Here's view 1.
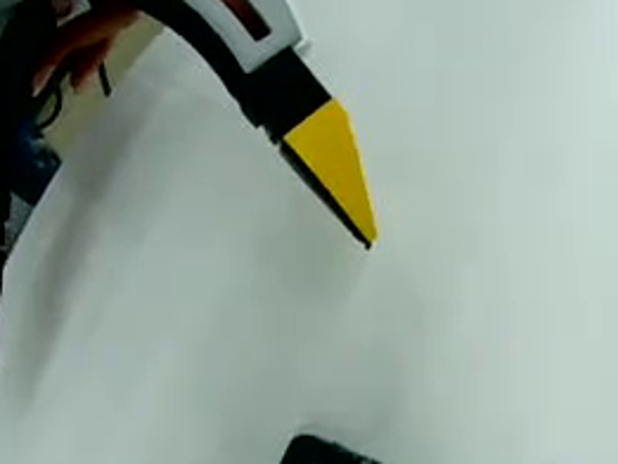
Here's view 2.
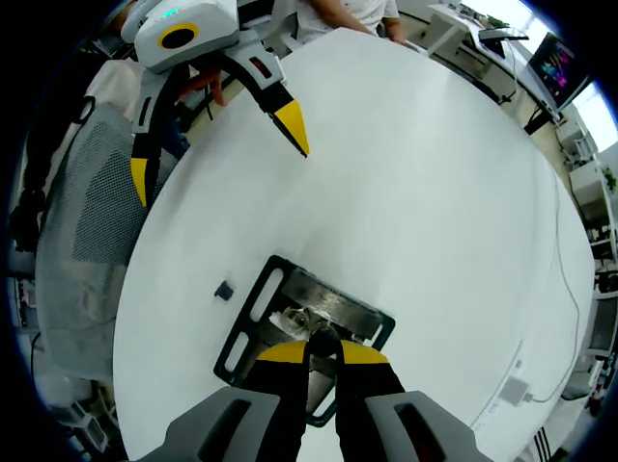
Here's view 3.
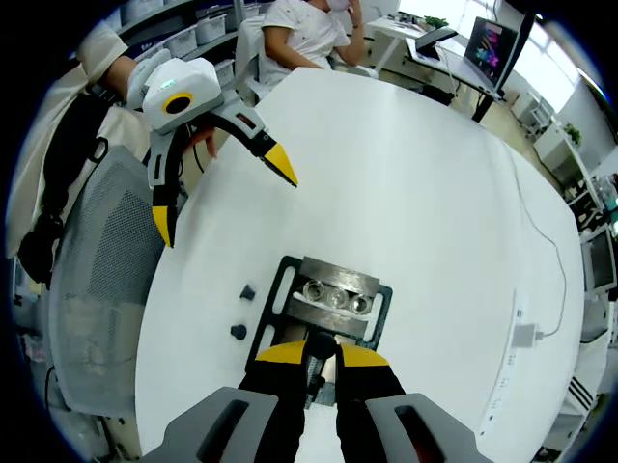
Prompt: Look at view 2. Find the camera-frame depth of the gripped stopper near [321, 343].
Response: Approx. 118 mm.

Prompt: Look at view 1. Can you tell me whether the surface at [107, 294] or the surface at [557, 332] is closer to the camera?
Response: The surface at [557, 332].

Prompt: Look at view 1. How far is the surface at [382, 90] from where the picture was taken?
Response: Approx. 241 mm.

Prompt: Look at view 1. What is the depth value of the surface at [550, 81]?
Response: Approx. 234 mm.

